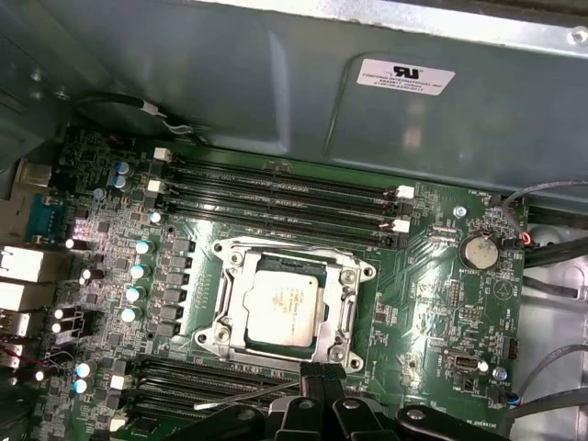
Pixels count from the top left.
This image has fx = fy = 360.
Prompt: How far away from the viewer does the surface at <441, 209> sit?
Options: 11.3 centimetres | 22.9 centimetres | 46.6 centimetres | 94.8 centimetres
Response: 22.9 centimetres

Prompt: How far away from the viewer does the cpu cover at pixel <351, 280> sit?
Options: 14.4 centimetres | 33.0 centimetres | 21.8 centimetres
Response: 21.8 centimetres

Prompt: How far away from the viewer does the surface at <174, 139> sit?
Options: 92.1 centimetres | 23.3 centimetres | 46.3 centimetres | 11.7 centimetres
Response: 23.3 centimetres

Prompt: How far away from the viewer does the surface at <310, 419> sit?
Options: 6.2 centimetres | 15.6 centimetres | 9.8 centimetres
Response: 9.8 centimetres

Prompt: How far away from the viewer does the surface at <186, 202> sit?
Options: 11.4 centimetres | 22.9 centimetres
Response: 22.9 centimetres

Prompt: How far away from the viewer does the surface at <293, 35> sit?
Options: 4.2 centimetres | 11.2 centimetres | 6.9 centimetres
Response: 11.2 centimetres

